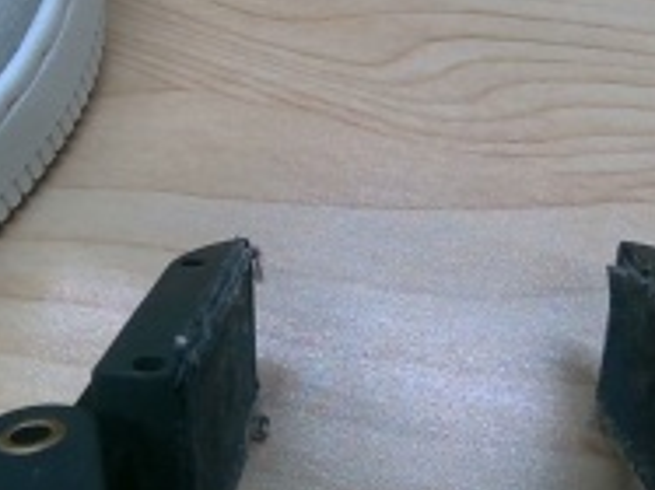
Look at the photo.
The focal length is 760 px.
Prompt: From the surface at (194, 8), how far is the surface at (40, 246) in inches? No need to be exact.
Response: 2 in

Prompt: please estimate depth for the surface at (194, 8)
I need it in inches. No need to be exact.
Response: 6 in

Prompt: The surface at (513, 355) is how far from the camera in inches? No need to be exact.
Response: 4 in

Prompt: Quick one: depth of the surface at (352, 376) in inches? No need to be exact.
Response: 4 in

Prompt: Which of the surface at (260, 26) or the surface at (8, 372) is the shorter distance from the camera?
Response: The surface at (8, 372)

